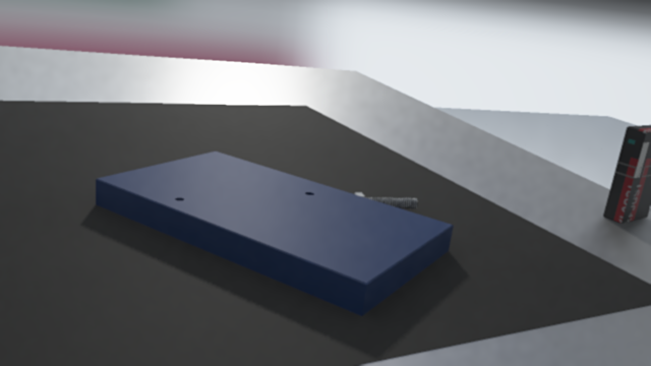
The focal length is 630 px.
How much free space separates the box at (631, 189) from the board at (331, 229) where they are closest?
13.1cm
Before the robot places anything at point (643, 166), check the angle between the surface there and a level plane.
90 deg
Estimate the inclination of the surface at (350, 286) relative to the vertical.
0 deg
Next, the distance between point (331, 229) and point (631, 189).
19.2cm
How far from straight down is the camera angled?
72 deg
